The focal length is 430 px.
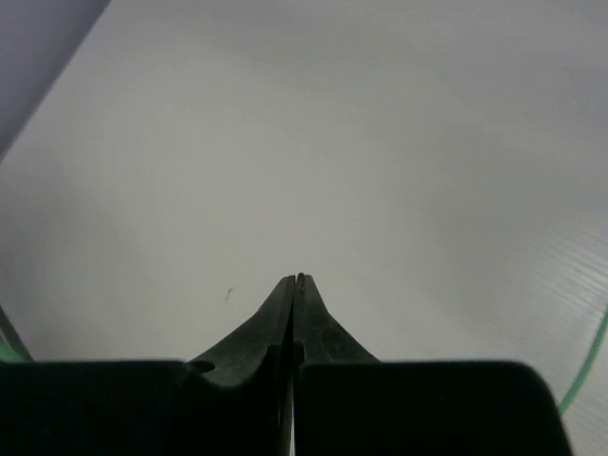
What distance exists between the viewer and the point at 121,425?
3.1cm

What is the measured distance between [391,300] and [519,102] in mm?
167

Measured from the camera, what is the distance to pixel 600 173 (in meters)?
0.264

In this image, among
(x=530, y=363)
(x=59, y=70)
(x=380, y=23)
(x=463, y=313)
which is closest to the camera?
(x=530, y=363)

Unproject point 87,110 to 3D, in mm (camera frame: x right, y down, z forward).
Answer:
(-268, -146, 533)

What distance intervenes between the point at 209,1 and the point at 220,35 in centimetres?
6.1

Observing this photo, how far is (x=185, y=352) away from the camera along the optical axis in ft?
1.182

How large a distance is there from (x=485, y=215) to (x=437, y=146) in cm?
6.5

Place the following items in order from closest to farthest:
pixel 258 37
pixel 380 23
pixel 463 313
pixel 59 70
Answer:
pixel 463 313
pixel 380 23
pixel 258 37
pixel 59 70

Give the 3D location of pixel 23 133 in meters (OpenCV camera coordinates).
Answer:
(-0.379, -0.128, 0.583)

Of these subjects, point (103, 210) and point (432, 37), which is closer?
point (432, 37)

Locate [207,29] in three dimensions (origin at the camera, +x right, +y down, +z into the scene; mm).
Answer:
(-106, -220, 477)

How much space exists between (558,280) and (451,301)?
0.065m

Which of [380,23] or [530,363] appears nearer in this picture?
[530,363]

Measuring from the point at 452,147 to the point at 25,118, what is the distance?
2.072ft

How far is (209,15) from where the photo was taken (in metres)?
0.484

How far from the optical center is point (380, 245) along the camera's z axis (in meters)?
0.313

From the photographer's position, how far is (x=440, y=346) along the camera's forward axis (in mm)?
275

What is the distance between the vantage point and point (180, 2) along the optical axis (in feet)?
1.692

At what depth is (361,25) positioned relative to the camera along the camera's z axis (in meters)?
0.384

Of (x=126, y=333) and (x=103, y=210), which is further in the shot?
(x=103, y=210)

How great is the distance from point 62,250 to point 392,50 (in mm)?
397

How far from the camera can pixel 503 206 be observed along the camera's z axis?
284 mm
